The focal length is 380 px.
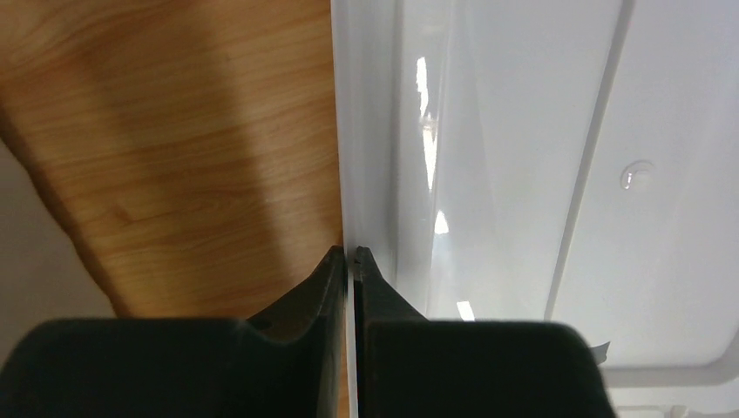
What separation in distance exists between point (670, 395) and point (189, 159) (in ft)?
0.817

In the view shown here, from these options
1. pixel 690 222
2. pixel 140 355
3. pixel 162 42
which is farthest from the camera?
pixel 690 222

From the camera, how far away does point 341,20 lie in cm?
11.8

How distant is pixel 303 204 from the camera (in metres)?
0.147

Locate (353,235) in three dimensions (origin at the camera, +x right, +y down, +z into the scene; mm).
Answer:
(-5, 12, 151)

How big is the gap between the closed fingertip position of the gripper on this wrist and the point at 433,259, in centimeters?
3.5

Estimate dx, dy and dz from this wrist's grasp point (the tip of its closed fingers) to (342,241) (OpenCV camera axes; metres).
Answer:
(-0.004, -0.005, 0.005)

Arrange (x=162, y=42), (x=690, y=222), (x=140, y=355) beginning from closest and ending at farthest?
(x=140, y=355), (x=162, y=42), (x=690, y=222)

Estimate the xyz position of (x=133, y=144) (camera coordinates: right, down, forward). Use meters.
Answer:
(-0.085, -0.022, 0.135)

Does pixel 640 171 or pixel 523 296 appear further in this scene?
pixel 523 296

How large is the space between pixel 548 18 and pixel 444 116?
4.4cm

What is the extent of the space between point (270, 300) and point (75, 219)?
8.4cm

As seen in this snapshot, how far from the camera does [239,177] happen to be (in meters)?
0.141

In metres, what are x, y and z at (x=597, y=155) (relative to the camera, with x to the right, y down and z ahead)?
(0.085, -0.019, 0.138)

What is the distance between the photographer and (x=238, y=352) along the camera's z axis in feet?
0.111

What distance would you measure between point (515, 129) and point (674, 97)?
2.17 inches

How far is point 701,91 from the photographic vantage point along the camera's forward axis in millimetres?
128

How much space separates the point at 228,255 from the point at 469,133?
0.108 meters

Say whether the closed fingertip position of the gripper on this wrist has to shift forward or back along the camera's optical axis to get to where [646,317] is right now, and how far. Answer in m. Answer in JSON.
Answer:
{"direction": "forward", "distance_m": 0.022}

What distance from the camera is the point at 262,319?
7.8 cm

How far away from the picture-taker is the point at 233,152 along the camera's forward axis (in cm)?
13.7

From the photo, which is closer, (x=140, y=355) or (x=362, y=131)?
(x=140, y=355)

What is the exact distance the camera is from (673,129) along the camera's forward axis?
0.133m

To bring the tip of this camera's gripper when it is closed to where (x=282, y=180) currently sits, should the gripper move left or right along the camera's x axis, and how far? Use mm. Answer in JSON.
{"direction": "left", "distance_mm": 26}

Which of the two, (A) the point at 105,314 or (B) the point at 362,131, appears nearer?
(B) the point at 362,131

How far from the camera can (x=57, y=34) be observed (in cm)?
11.9

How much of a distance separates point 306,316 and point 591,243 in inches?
5.08
